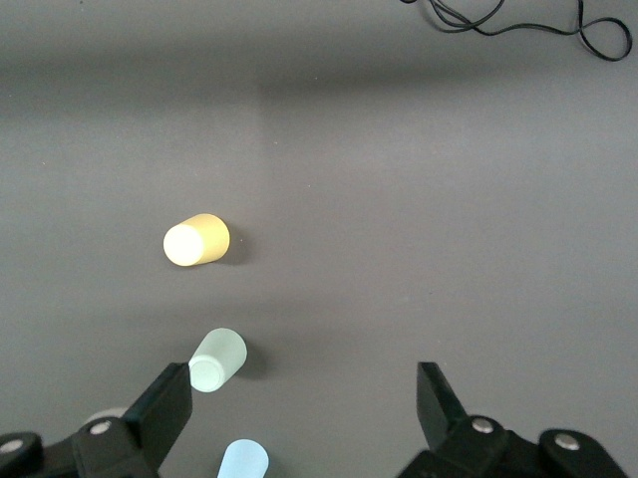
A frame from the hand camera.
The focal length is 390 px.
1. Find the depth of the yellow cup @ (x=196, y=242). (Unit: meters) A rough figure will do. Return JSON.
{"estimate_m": 0.52}
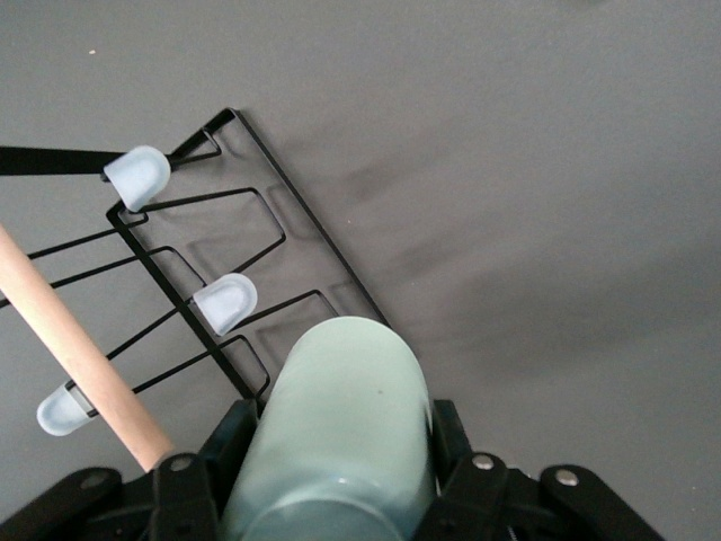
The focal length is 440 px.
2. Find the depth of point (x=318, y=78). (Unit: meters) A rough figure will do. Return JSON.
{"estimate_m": 0.30}
